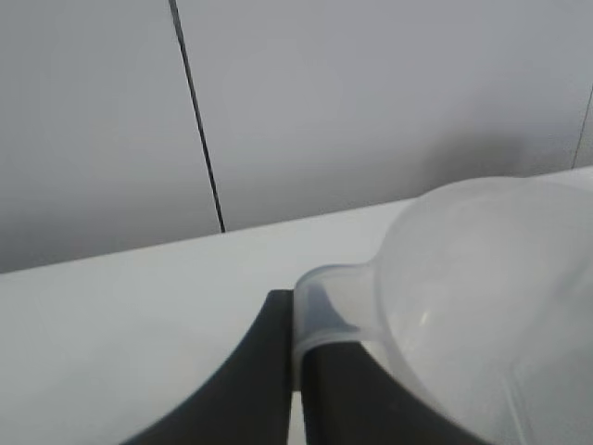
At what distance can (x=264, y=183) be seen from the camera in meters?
0.468

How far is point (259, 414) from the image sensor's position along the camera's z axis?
68 mm

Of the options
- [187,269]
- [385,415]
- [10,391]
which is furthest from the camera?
[187,269]

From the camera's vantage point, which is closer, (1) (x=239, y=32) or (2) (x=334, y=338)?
(2) (x=334, y=338)

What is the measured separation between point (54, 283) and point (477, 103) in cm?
41.3

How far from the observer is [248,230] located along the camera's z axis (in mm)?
416

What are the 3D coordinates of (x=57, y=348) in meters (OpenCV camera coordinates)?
(-0.164, 0.093, 0.325)

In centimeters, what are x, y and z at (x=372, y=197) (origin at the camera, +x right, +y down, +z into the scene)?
(7.4, -1.3, 51.0)

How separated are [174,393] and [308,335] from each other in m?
0.220

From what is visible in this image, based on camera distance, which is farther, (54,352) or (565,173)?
(565,173)

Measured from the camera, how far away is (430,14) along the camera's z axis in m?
0.410

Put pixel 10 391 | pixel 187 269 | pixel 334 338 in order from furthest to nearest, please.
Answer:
pixel 187 269, pixel 10 391, pixel 334 338

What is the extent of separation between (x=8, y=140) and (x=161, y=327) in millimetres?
208

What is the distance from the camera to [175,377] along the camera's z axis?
295 millimetres

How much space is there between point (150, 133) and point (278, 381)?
1.212 feet

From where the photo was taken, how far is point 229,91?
40.7cm

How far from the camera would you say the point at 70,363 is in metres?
0.313

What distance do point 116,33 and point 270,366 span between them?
34.7 centimetres

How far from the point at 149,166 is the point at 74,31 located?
12.3 cm

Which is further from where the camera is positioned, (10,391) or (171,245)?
(171,245)

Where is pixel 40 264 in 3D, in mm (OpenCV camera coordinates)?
(-254, 53, 467)

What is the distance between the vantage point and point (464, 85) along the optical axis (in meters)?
0.458

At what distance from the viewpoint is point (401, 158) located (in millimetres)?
490
